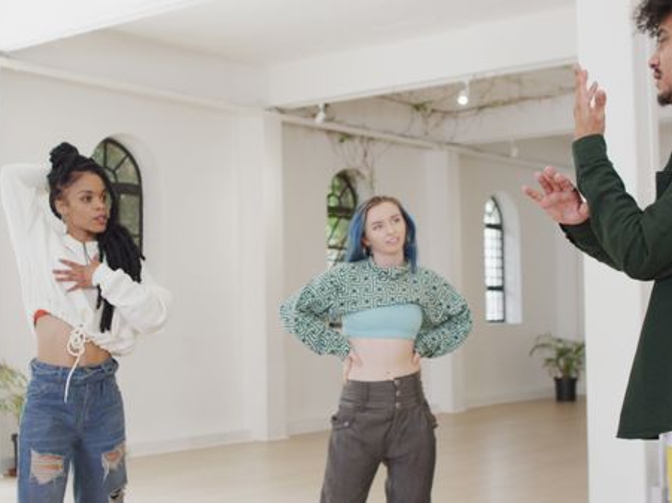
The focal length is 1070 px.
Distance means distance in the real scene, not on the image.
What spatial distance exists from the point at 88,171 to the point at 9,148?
488 centimetres

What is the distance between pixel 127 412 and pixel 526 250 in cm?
676

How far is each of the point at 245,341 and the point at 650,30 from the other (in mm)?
7981

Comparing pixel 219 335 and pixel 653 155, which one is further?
pixel 219 335

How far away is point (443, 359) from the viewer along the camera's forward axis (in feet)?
39.1

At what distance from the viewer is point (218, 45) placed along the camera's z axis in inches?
351

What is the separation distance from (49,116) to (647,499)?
536cm

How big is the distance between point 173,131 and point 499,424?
4.34 meters

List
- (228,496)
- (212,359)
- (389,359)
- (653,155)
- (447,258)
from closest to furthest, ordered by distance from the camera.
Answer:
(389,359) < (653,155) < (228,496) < (212,359) < (447,258)

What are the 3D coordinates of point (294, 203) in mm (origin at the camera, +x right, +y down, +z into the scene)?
(-405, -470, 10356)

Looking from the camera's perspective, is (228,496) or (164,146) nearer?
(228,496)

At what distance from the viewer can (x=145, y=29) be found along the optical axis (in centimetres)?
833

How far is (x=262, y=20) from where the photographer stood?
8.19m

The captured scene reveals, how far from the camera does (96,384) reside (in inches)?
123

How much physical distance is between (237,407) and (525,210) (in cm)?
559

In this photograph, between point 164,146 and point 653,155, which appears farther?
point 164,146

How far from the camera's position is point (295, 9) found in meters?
7.92

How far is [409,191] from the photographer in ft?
38.7

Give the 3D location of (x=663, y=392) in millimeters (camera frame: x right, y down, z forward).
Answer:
(557, 239, 1819)

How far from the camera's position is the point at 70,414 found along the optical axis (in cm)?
306

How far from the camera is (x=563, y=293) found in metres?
14.4

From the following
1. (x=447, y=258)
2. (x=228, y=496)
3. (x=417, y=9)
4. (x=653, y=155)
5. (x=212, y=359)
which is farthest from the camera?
(x=447, y=258)

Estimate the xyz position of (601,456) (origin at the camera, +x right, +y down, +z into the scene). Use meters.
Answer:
(1.20, 0.93, 4.85)
